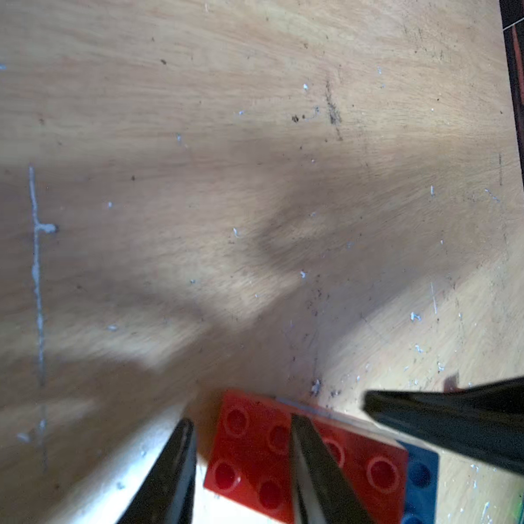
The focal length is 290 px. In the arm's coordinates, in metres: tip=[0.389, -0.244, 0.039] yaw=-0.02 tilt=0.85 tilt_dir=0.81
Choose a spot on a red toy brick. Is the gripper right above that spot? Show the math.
Red toy brick: pixel (249, 474)
Spot straight below the gripper: (194, 407)
Gap right in the picture ~ 0.008 m
Gap up in the picture ~ -0.017 m
Picture right, in the arm's axes = (cos(yaw), sin(yaw)) = (cos(-0.02), sin(-0.02)) = (1.000, -0.020)
Picture up, in the arm's axes = (-sin(yaw), cos(yaw)) = (0.020, 1.000)
Move = gap right * picture right + gap up * picture up = 0.008 * (1.000, -0.020) + (-0.017) * (0.020, 1.000) = (0.008, -0.017) m
New position = tip + move = (0.389, -0.244) + (0.008, -0.017) = (0.397, -0.261) m
Length of the move = sqrt(0.008**2 + (-0.017)**2) = 0.019 m
Lined up (within 0.02 m)? 0.019 < 0.02, so yes
